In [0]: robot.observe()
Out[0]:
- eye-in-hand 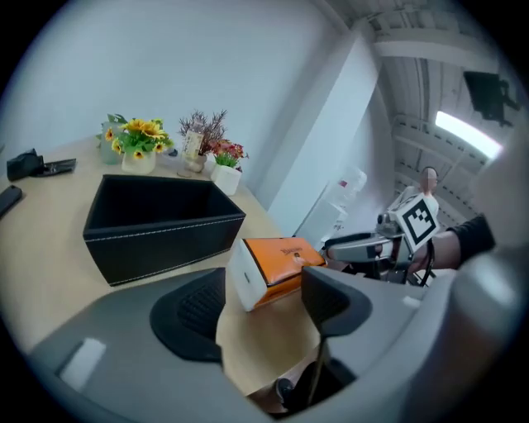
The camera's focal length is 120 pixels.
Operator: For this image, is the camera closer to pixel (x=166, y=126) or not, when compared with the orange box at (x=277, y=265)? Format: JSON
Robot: {"answer": false}
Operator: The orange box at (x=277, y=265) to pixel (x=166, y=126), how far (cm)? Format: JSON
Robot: {"answer_cm": 95.3}
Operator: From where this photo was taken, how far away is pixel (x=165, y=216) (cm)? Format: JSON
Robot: {"answer_cm": 21.1}
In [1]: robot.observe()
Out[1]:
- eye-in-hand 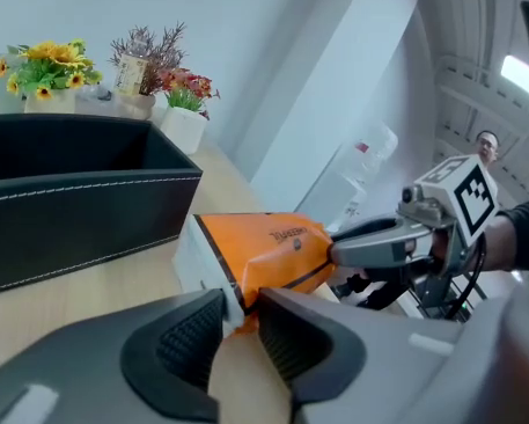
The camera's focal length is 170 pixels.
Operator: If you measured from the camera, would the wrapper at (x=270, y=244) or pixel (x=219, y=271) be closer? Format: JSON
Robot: {"answer": "pixel (x=219, y=271)"}
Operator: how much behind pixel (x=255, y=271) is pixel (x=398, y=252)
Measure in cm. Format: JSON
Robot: {"answer_cm": 4.0}
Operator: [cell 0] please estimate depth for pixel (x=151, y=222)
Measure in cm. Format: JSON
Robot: {"answer_cm": 18.7}
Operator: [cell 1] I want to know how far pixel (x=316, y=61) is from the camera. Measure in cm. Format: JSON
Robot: {"answer_cm": 64.3}
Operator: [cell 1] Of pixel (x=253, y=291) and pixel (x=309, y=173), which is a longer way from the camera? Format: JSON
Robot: {"answer": "pixel (x=309, y=173)"}
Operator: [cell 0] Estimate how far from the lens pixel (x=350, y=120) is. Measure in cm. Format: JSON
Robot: {"answer_cm": 82.4}
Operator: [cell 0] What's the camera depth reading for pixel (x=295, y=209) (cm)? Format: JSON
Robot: {"answer_cm": 112.0}
